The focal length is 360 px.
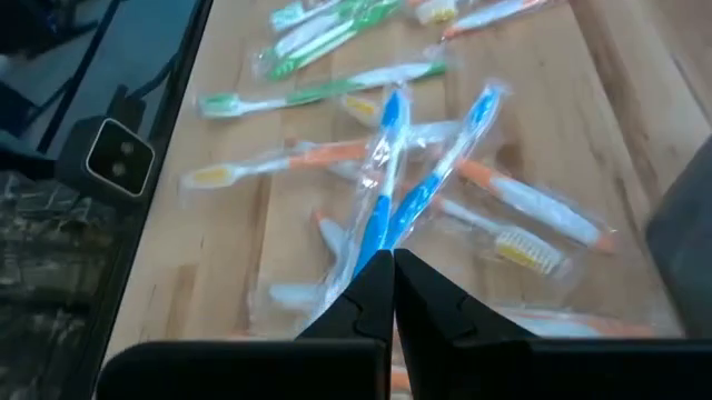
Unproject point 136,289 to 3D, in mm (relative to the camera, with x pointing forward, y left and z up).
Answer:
(229, 146, -57)

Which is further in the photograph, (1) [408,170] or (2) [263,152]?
(2) [263,152]

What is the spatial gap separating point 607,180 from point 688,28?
13.3 cm

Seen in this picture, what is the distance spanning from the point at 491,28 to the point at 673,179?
159 millimetres

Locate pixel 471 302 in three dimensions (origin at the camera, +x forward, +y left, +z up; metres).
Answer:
(0.069, -0.021, -0.020)

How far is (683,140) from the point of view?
0.657ft

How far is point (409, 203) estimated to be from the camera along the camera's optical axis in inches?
7.81

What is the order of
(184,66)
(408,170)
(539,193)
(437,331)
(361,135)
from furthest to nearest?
(184,66) > (361,135) > (408,170) > (539,193) > (437,331)

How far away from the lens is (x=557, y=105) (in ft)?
0.75

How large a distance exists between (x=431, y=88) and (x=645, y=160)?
136mm

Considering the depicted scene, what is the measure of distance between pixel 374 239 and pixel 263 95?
0.17 m

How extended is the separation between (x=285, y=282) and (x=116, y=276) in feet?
0.40

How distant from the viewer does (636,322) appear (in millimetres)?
164

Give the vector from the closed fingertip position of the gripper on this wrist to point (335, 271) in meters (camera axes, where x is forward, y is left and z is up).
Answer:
(0.088, 0.025, -0.020)

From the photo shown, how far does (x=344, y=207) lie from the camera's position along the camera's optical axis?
8.81 inches

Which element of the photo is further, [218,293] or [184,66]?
[184,66]

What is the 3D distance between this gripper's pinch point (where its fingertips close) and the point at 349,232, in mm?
104

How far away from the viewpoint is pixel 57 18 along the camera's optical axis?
2141 mm

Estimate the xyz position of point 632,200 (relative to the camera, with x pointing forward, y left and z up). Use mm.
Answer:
(191, -145, 0)

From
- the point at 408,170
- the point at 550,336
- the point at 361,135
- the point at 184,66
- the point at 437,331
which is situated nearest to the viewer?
the point at 437,331

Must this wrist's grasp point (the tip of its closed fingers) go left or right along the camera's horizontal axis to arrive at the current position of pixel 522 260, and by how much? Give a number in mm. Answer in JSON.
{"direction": "right", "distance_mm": 70}

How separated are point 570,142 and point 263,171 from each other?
0.19m

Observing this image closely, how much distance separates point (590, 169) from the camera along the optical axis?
0.20m

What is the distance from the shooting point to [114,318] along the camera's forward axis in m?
0.22

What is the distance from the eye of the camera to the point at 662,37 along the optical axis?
0.771 ft

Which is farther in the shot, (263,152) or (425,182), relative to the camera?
(263,152)

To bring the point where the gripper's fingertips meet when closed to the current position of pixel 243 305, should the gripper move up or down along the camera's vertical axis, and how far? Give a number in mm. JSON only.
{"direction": "down", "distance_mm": 42}
